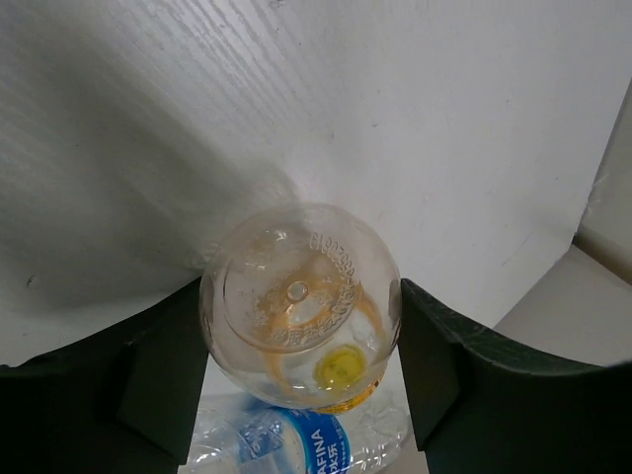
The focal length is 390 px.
Calculate the distance from the point at [330, 33] to the point at [377, 226]. (Unit: millimetres)
Answer:
roughly 106 mm
ok so the point at [130, 332] and the point at [503, 248], which one is further away from the camera in this shot
Answer:
The point at [503, 248] is the more distant one.
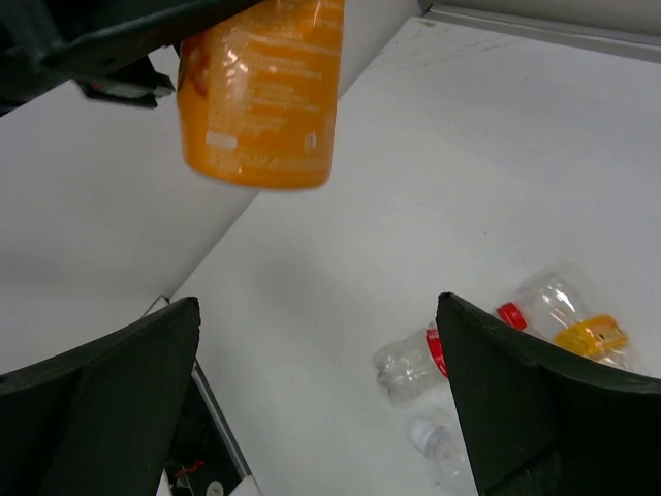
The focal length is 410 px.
Calculate the distance from the point at [504, 363] to the point at [256, 218]. (Unit: millimetres)
Answer:
roughly 675 mm
ok so the point at [504, 363] and the point at [444, 117], which one is further away from the camera in this shot
Answer:
The point at [444, 117] is the more distant one.
